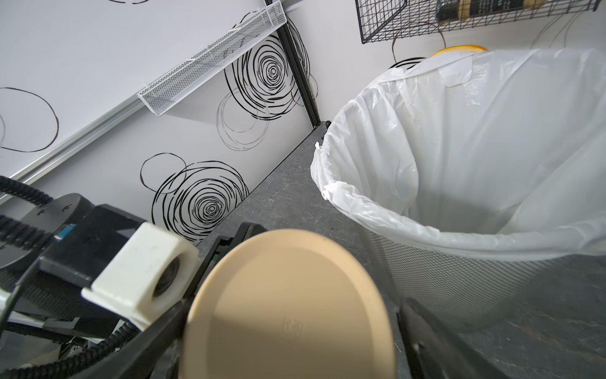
What's the straight-line gap from fingertip to the round tan lid in millimeters?
Answer:
11
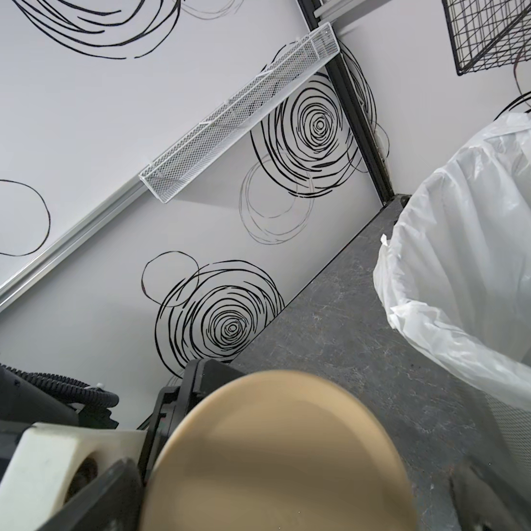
What's the straight-line gap from fingertip to the tan lid in millimeters?
Answer:
7
